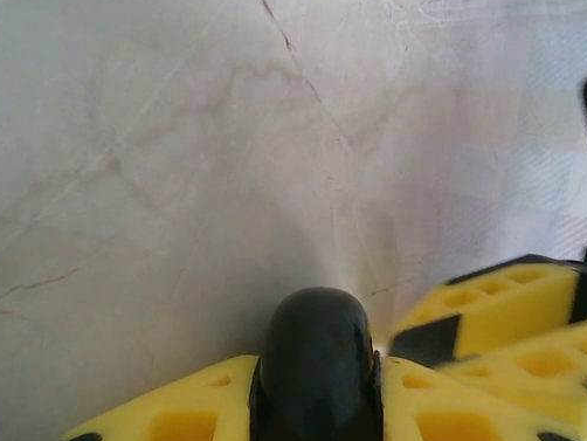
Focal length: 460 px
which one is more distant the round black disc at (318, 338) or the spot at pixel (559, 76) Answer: That would be the spot at pixel (559, 76).
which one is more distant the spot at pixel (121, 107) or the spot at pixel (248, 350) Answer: That would be the spot at pixel (248, 350).
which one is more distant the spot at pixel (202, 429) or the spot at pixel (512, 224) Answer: That would be the spot at pixel (512, 224).
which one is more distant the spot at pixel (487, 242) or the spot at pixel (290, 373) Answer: That would be the spot at pixel (487, 242).
